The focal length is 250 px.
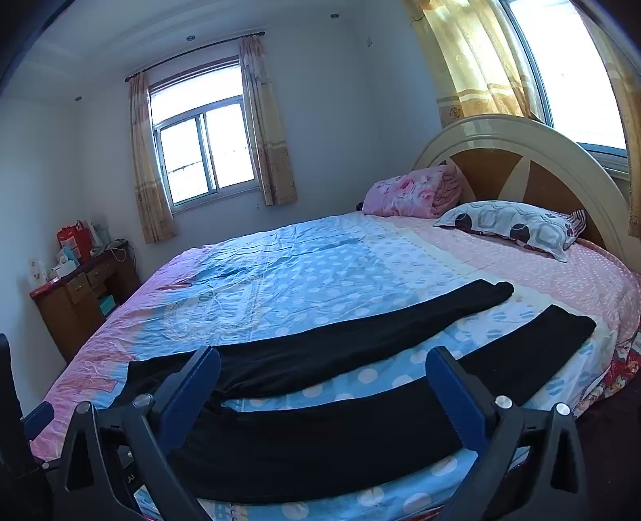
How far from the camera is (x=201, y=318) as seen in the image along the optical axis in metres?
0.62

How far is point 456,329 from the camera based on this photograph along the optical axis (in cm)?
37.6

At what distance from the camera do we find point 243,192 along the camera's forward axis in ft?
7.40

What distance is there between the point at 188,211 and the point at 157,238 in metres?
0.41

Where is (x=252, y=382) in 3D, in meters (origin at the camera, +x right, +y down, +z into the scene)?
(-0.108, 0.191, 0.350)

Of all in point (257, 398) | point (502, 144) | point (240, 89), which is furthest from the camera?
point (240, 89)

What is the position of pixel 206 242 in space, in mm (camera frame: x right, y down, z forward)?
(-1130, -192, 2291)

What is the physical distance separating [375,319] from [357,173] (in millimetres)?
2180

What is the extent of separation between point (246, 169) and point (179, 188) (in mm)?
732

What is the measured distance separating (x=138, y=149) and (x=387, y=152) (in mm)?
2477

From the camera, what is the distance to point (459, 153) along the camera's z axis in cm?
122.7

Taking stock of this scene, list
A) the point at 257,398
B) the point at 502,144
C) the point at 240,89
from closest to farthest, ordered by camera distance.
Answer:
the point at 257,398 < the point at 502,144 < the point at 240,89

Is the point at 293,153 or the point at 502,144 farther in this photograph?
the point at 293,153

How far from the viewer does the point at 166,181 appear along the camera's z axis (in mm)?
2088

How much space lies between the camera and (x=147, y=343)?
1.709 ft

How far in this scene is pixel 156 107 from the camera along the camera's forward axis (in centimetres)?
183.8

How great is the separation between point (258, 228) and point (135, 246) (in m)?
1.38

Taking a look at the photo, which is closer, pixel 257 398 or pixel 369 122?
pixel 257 398

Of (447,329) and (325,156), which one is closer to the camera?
(447,329)

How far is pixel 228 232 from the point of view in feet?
7.60

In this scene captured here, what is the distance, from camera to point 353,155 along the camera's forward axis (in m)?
2.34

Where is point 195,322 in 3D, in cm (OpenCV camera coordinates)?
(-34.1, 16.3, 60.0)

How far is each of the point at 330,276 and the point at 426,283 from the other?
0.27 metres
